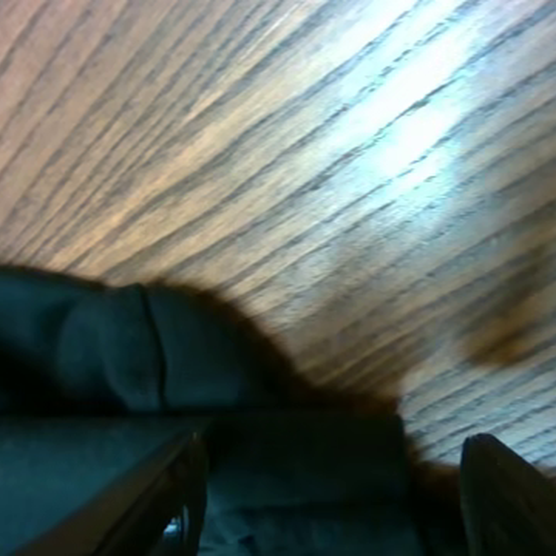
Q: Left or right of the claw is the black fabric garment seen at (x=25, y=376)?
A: left
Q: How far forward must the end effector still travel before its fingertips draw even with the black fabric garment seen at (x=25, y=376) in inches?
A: approx. 2 inches
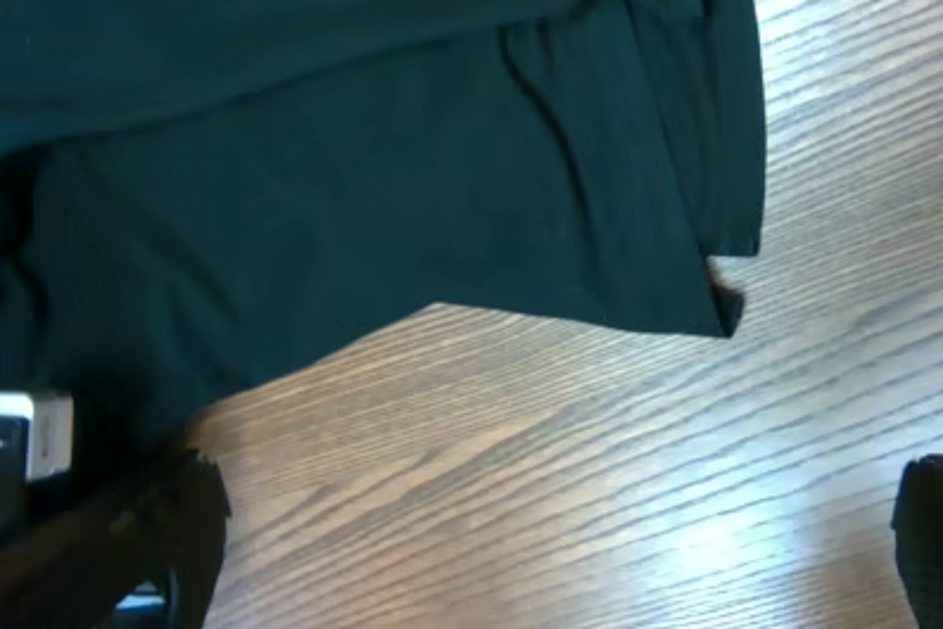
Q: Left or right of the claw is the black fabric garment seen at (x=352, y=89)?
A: left
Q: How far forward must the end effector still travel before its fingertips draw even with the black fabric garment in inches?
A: approx. 12 inches
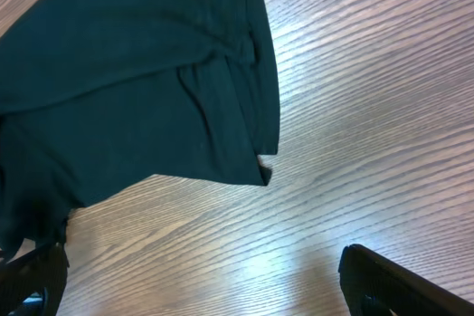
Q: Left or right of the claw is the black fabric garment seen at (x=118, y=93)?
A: left
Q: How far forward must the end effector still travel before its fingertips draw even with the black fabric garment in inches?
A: approx. 12 inches
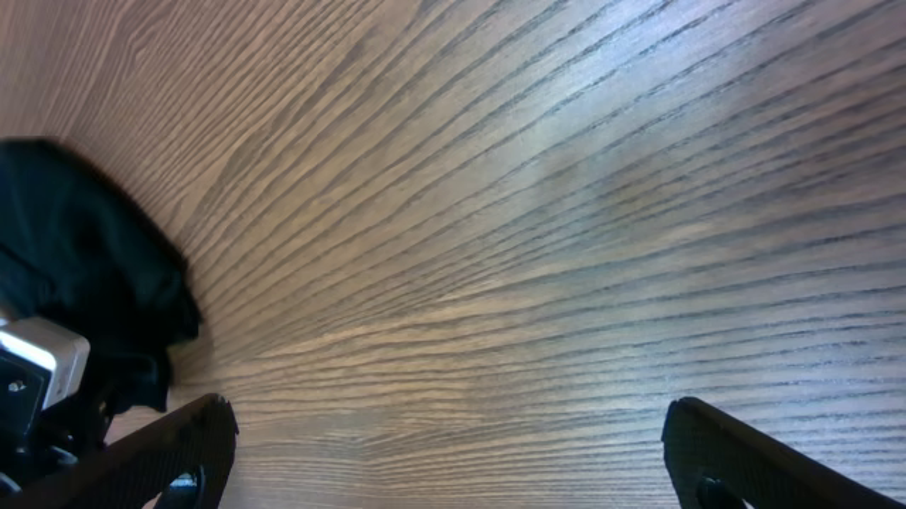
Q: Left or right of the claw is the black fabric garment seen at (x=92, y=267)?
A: left
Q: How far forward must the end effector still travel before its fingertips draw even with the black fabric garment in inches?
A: approx. 9 inches
